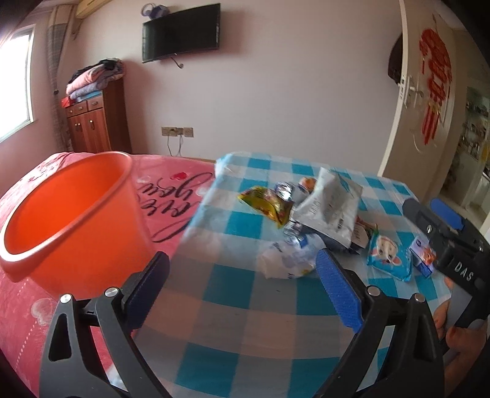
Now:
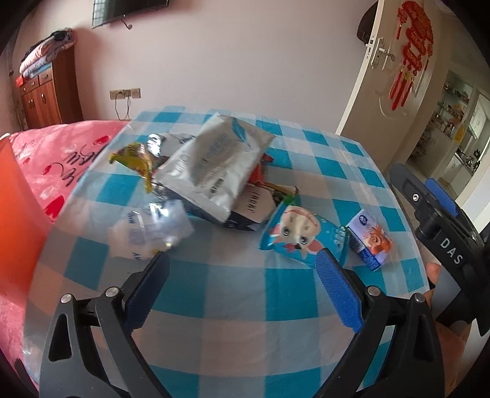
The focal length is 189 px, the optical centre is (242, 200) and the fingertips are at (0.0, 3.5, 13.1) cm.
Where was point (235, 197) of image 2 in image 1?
[352, 231]
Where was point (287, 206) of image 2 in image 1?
[378, 236]
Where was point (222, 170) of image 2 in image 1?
[341, 213]
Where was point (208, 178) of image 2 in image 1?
[334, 218]
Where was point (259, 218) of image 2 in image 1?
[364, 245]
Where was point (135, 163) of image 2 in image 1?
[260, 203]
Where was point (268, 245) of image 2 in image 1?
[372, 262]
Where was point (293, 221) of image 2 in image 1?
[383, 245]
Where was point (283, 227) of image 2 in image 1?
[379, 249]
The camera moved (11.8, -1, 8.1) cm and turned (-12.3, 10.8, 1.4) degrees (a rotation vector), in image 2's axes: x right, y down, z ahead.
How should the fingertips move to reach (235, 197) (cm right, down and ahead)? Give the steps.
Same point in image 1: (352, 231)
Lens distortion: too large to triangulate
Depth by eye ≈ 18.4 cm
Right of the camera = (x − centre x) × depth ÷ focal length = (235 − 242) × 18.4 ÷ 189 = -0.7 cm
Down from the camera = (y − centre y) × depth ÷ focal length = (197 − 200) × 18.4 ÷ 189 = -0.3 cm
From the fingertips = (right, down, depth) − fingertips = (-0.7, -0.3, 18.4) − (0.0, 3.5, 13.1) = (-0.7, -3.8, 5.3) cm
Between the fingers? no
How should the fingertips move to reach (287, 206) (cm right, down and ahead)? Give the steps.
Same point in image 1: (378, 236)
Lens distortion: too large to triangulate
Depth by eye ≈ 20.6 cm
Right of the camera = (x − centre x) × depth ÷ focal length = (287 − 242) × 20.6 ÷ 189 = 4.9 cm
Down from the camera = (y − centre y) × depth ÷ focal length = (206 − 200) × 20.6 ÷ 189 = 0.7 cm
From the fingertips = (right, down, depth) − fingertips = (4.9, 0.7, 20.6) − (0.0, 3.5, 13.1) = (4.9, -2.8, 7.5) cm
Between the fingers? no
